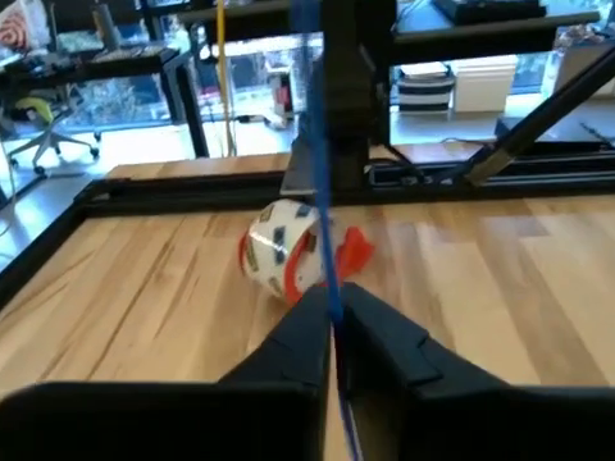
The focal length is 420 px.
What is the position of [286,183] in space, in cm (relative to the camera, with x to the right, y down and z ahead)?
(-2.8, -6.0, 53.2)

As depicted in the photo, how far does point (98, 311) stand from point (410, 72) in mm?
2775

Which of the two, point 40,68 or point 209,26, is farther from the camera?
point 40,68

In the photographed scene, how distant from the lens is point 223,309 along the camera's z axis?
0.385 m

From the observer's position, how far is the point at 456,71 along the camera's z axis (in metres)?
2.701

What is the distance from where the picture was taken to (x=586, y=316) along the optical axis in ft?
1.125

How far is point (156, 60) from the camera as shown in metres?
1.563

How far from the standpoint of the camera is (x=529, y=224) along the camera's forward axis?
17.95 inches

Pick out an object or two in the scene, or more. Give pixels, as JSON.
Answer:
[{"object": "blue cord", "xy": [328, 277]}]

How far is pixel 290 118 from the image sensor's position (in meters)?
3.147

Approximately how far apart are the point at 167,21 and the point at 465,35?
2565mm

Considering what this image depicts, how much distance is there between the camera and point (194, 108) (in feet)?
6.602

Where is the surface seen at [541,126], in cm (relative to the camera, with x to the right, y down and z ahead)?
(24.9, -11.2, 45.5)

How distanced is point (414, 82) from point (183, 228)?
2601 millimetres

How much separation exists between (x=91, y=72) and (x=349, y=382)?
6.164 ft

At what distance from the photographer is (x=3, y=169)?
2.665 m

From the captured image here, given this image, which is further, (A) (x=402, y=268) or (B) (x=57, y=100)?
(B) (x=57, y=100)
